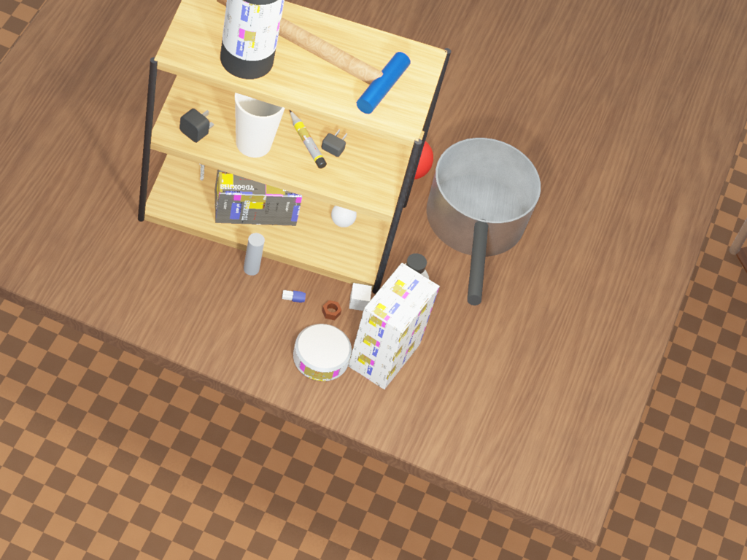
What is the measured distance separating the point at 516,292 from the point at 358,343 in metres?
0.320

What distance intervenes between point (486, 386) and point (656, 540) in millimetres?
948

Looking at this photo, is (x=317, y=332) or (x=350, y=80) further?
(x=317, y=332)

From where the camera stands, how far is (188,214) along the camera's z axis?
8.895ft

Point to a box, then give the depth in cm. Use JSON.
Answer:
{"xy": [392, 325], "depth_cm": 247.8}

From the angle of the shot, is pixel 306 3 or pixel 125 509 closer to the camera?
pixel 306 3

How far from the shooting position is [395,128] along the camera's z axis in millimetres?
2407

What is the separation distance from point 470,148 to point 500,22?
0.372 metres

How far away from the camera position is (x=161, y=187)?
2.733m

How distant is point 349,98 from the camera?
2425 millimetres

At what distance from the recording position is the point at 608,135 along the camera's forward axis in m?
2.965

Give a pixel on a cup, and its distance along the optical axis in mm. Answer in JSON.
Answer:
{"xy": [255, 125], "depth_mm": 2492}

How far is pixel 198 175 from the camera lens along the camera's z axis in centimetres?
275.8

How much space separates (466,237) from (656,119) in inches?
18.97

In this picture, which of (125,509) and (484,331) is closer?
(484,331)

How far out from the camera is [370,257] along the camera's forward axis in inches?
107.07

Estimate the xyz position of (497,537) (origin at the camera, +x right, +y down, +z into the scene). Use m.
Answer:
(0.241, 0.502, 3.375)

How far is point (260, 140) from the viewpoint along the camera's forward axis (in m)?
2.528

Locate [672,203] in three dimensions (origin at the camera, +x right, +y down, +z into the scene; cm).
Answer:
(50.0, -12.8, 290.1)
